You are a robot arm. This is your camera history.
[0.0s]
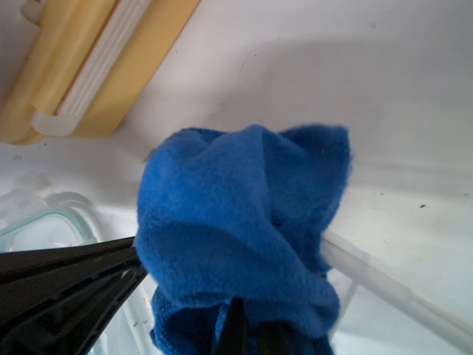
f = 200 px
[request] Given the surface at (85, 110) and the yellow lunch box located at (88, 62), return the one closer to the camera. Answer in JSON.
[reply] {"value": "yellow lunch box located at (88, 62)"}
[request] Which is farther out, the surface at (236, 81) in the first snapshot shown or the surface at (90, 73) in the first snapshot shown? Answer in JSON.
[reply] {"value": "surface at (236, 81) in the first snapshot shown"}
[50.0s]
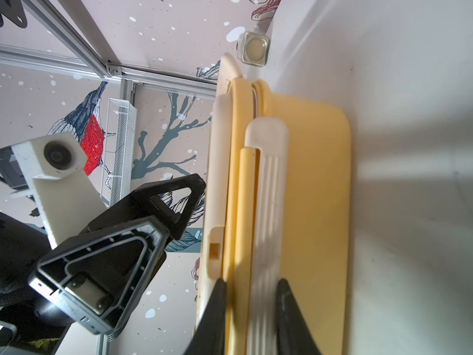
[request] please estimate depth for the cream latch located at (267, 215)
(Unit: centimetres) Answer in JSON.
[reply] {"value_cm": 8.0}
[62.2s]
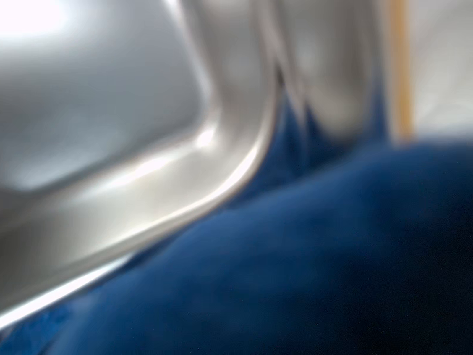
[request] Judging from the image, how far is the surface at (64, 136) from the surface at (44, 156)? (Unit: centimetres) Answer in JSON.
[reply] {"value_cm": 1.0}
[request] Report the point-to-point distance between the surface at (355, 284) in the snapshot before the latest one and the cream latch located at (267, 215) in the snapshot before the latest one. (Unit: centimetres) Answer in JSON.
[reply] {"value_cm": 8.0}
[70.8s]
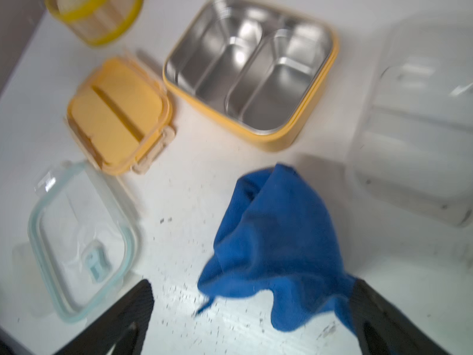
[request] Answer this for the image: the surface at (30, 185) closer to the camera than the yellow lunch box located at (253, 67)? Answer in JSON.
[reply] {"value": false}
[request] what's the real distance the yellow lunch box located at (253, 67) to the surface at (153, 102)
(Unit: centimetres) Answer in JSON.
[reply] {"value_cm": 18.3}
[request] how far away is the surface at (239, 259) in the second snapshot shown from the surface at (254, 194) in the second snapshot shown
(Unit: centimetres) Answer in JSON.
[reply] {"value_cm": 2.6}
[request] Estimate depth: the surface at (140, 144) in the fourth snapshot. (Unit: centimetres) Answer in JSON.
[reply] {"value_cm": 31.2}
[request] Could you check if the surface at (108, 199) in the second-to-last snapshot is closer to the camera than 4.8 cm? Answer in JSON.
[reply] {"value": false}
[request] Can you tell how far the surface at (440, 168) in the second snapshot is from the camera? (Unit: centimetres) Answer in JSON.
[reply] {"value_cm": 7.2}
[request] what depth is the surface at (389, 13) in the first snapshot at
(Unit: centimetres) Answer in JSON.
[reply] {"value_cm": 12.5}
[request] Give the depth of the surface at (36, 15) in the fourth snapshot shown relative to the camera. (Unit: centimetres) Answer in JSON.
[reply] {"value_cm": 56.0}
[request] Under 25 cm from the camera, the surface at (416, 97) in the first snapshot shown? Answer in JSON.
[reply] {"value": true}
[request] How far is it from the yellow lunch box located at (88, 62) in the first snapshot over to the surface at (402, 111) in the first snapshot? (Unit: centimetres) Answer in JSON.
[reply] {"value_cm": 19.5}
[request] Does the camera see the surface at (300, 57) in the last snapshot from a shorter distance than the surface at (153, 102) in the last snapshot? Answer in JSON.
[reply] {"value": true}
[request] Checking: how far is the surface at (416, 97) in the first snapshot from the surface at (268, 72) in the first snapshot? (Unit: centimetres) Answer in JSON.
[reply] {"value_cm": 10.3}
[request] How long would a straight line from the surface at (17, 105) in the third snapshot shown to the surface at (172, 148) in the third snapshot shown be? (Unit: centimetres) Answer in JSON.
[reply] {"value_cm": 4.9}
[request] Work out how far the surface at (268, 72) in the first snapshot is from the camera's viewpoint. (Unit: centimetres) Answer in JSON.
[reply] {"value_cm": 15.0}
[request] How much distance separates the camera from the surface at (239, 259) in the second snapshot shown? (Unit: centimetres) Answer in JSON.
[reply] {"value_cm": 8.2}
